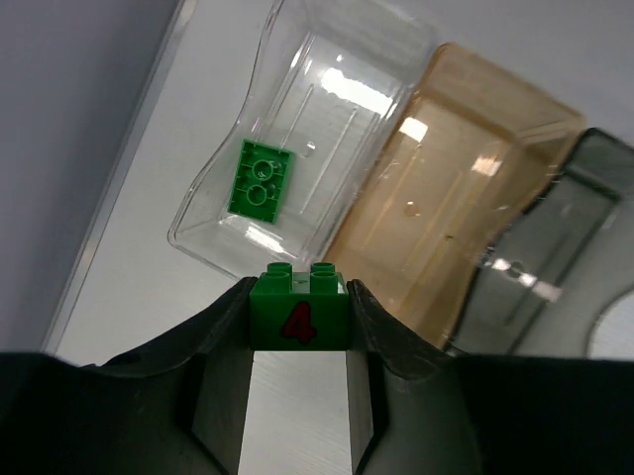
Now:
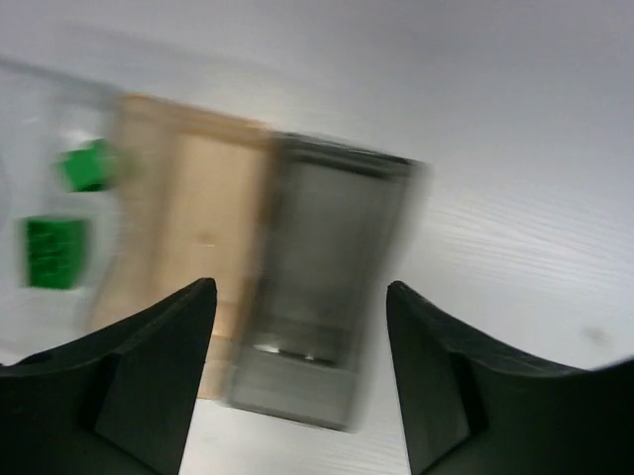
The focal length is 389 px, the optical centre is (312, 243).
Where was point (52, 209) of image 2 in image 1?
[263, 137]
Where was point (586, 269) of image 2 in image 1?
out of view
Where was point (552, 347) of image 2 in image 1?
out of view
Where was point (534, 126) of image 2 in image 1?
out of view
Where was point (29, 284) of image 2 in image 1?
[229, 207]
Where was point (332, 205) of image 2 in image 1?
[551, 211]
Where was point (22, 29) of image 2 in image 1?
out of view
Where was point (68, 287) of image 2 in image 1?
[266, 221]
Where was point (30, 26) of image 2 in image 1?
out of view
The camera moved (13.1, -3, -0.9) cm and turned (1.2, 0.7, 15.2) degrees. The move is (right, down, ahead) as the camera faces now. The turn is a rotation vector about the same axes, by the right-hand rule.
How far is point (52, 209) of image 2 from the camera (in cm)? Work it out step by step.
Match in image 1: (263, 137)
Lens distortion: small
With the camera's turn undone = (263, 137) rotated by (-1.2, -0.7, -15.2) degrees = (234, 162)
Shift in x = 234 - 52 = 182 px
Pixels from centre = 234 - 312 = -78 px
Depth = (focal length * move right - pixels from centre * move ahead) / shift = (389 * 13.1 - (-78) * (-0.9)) / 182 = (5095.9 - 70.2) / 182 = 5025.7 / 182 = 27.6 cm
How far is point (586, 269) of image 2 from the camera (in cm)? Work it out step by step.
Match in image 1: out of view, so can't triangulate
Depth by eye ≈ 26.9 cm
